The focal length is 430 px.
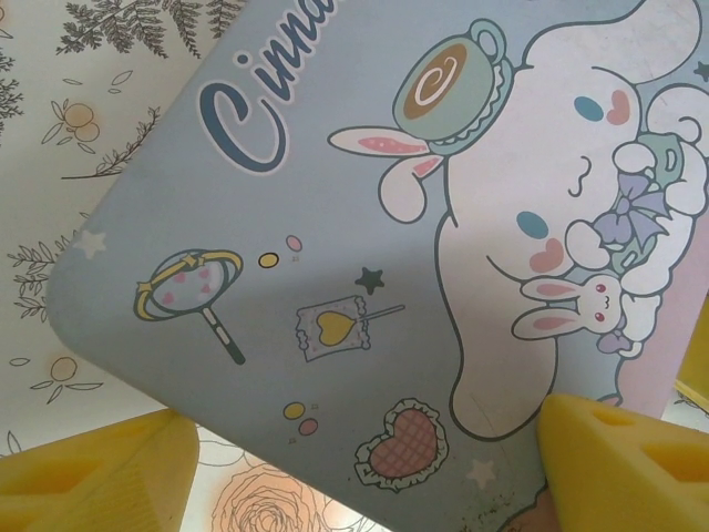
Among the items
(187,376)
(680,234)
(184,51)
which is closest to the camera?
(187,376)

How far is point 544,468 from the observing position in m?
0.090

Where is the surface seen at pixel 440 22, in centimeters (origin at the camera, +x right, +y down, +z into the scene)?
(1.9, -5.7, 10.1)

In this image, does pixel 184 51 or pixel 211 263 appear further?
pixel 184 51

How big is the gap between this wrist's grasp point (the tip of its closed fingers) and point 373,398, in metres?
0.011

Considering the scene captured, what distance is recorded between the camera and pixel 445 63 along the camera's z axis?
0.327 feet

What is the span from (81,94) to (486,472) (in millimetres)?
188

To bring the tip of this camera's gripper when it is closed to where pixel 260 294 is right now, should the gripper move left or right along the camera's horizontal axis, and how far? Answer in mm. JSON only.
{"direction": "left", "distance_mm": 22}

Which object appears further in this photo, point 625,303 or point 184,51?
point 184,51

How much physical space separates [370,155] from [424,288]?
31 mm

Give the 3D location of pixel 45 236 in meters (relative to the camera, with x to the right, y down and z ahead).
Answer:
(-0.113, -0.011, 0.155)

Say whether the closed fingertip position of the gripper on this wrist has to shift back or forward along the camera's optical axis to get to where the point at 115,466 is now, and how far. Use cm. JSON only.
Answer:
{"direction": "back", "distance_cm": 2.6}

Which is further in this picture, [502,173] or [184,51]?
[184,51]

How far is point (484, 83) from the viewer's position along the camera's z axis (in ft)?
0.332

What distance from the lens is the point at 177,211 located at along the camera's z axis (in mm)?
88

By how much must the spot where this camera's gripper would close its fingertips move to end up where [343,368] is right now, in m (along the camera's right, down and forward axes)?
(-0.005, -0.014, -0.006)

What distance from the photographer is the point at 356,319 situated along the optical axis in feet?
0.295

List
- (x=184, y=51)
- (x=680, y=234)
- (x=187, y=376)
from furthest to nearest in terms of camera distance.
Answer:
(x=184, y=51) → (x=680, y=234) → (x=187, y=376)

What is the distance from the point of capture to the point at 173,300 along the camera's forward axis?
0.086 m

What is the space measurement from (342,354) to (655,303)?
7.4 cm

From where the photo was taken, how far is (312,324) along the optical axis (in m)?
0.089

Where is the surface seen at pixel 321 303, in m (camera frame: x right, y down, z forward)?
(-0.008, 0.008, 0.090)

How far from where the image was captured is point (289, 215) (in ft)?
0.298

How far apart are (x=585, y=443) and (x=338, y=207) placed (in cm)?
6.5

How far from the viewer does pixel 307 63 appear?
94mm

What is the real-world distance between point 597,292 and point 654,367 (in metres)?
0.021
